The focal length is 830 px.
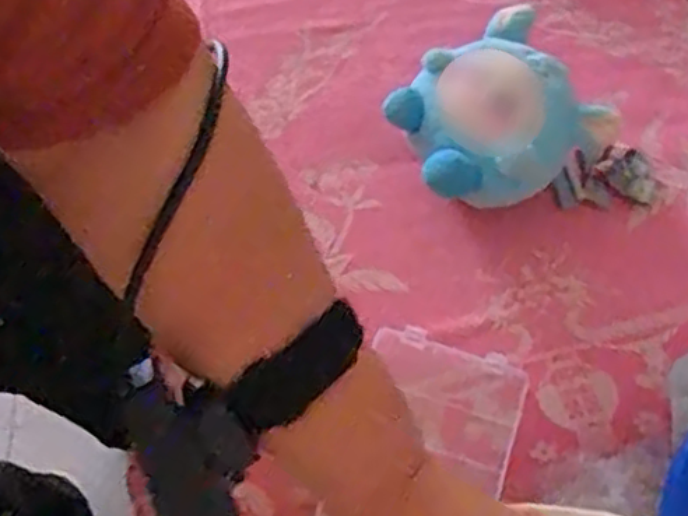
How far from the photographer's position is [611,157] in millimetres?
839

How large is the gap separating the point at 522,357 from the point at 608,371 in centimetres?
8.2

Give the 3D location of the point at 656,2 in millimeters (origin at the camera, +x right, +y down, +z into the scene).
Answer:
(384, -312, 962)

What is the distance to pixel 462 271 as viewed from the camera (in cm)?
82.5

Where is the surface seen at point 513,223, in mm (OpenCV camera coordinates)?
(175, -36, 839)

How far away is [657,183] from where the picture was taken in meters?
0.83

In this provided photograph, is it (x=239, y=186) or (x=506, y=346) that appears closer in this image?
(x=239, y=186)

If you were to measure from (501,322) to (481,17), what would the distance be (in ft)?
1.17

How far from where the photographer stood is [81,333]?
2.792 feet

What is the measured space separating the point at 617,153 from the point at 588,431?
283 mm

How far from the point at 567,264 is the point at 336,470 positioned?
0.52 meters

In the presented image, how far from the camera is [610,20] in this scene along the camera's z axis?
3.062 ft

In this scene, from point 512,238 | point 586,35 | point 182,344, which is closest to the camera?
point 182,344

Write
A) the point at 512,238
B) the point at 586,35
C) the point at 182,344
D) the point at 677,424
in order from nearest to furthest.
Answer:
1. the point at 182,344
2. the point at 677,424
3. the point at 512,238
4. the point at 586,35

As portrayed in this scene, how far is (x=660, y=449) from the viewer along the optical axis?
754 mm

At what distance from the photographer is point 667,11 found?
95.9 centimetres

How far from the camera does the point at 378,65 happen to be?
0.93 meters

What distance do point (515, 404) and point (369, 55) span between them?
423mm

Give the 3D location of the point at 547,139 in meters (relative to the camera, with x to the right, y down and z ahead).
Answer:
(0.192, -0.111, 0.760)

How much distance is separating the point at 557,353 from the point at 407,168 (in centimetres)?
25.1

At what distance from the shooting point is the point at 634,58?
2.989 ft

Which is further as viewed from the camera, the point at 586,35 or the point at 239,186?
the point at 586,35

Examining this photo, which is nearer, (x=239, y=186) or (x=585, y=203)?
(x=239, y=186)
